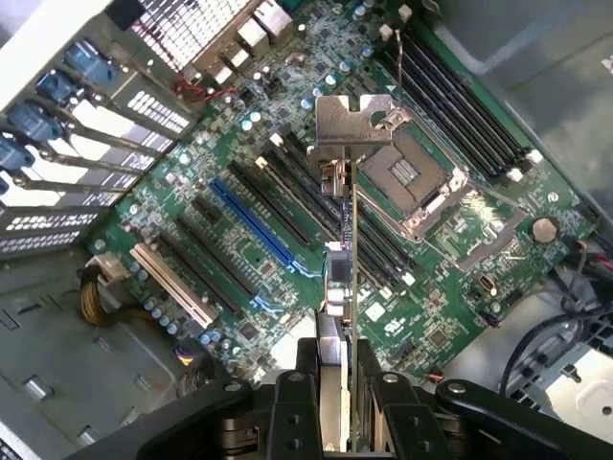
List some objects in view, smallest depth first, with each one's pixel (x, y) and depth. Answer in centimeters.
green motherboard: [487, 250]; 24.6 cm
black cable: [582, 315]; 26.0 cm
black cable: [599, 239]; 31.1 cm
black cable: [583, 326]; 31.1 cm
black cable: [553, 275]; 31.3 cm

